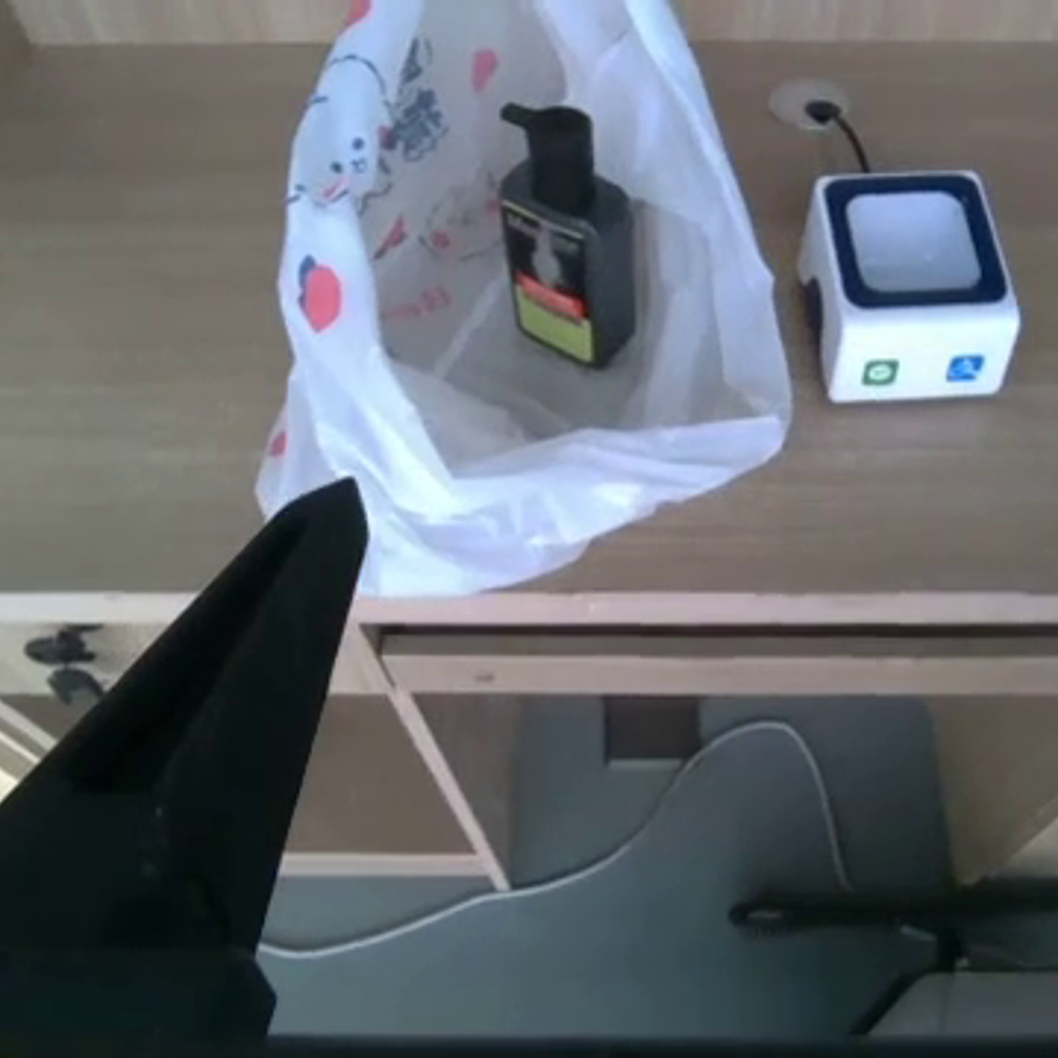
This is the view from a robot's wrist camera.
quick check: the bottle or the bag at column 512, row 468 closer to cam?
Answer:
the bag
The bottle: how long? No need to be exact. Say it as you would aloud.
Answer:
thirteen centimetres
